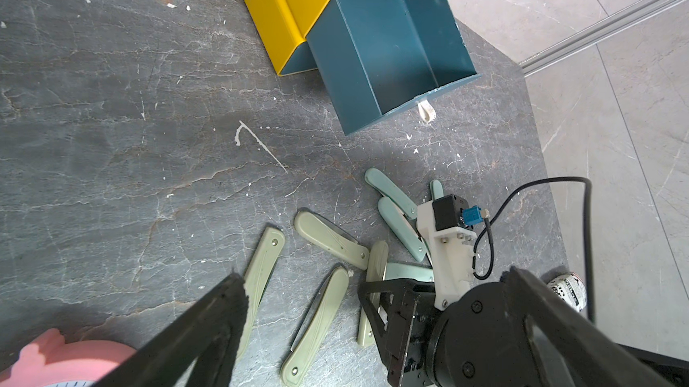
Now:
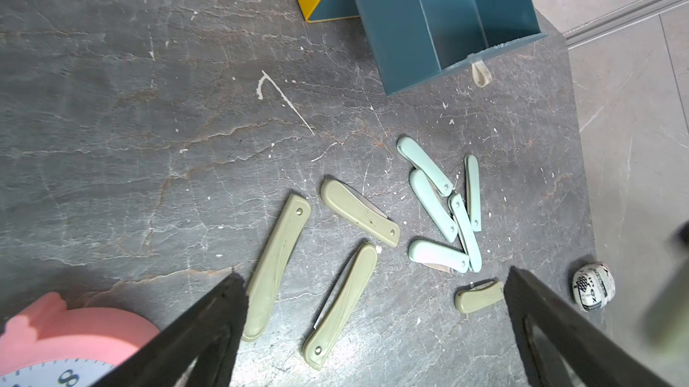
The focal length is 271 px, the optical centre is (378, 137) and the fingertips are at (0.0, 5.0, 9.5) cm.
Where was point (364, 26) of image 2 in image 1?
[323, 80]
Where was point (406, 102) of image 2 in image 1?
[372, 137]
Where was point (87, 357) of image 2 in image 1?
[86, 379]
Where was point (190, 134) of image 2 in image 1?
[175, 180]
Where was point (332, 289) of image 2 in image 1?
[307, 312]
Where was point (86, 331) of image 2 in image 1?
[86, 357]
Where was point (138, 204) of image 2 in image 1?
[130, 245]
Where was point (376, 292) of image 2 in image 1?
[349, 313]
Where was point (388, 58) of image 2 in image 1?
[342, 105]
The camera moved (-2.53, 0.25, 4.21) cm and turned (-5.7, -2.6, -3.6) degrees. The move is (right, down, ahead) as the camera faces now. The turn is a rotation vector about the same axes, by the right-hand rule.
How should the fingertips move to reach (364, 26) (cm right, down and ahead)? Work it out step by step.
Same point in image 1: (323, 80)
Lens distortion: small
Corrected for the turn = (323, 80) rotated by (5.7, 2.6, 3.6) degrees = (339, 49)
Disparity in x = 339 − 364 = -25 px
Pixels from centre = 339 − 378 = -39 px
Depth = (focal length × move right − pixels from centre × move ahead) / disparity = (271 × (-2.53) − (-39) × 4.21) / (-25) = (-685.63 − (-164.19)) / (-25) = -521.44 / (-25) = 20.9 cm
Right of the camera ≈ -1.0 cm
Down from the camera ≈ -8.0 cm
From the fingertips = (right, down, depth) − fingertips = (-1.0, -8.0, 20.9) − (0.0, 5.0, 9.5) = (-1.0, -13.0, 11.4) cm
Would the fingertips close on that exact spot? no
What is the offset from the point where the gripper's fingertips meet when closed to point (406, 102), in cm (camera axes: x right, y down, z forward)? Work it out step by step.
Same point in image 1: (372, 137)
Lens distortion: small
Corrected for the turn = (372, 137) rotated by (5.7, 2.6, 3.6) degrees = (385, 110)
Disparity in x = 385 − 406 = -21 px
Pixels from centre = 385 − 378 = 7 px
Depth = (focal length × move right − pixels from centre × move ahead) / disparity = (271 × (-2.53) − 7 × 4.21) / (-21) = (-685.63 − 29.47) / (-21) = -715.1 / (-21) = 34.1 cm
Right of the camera ≈ 3.5 cm
Down from the camera ≈ -4.2 cm
From the fingertips = (right, down, depth) − fingertips = (3.5, -4.2, 34.1) − (0.0, 5.0, 9.5) = (3.5, -9.2, 24.6) cm
Would the fingertips close on that exact spot? no
